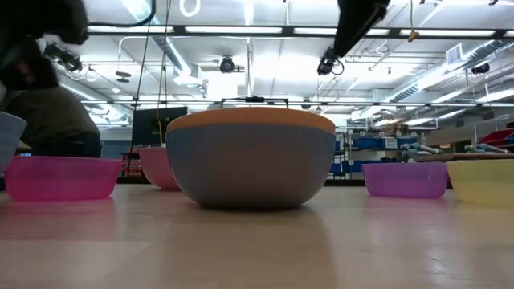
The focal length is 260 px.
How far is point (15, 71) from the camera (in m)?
0.354
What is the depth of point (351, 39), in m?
0.365
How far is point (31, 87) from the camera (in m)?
0.362
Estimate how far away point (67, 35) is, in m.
0.345
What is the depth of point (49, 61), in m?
0.352
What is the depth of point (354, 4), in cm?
34.4
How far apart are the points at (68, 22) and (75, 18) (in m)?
0.012
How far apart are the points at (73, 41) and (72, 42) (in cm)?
0.3
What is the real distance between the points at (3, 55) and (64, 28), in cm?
8.8
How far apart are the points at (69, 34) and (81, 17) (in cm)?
2.8
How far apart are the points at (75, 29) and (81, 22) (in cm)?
1.2
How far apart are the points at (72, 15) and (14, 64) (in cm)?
10.8
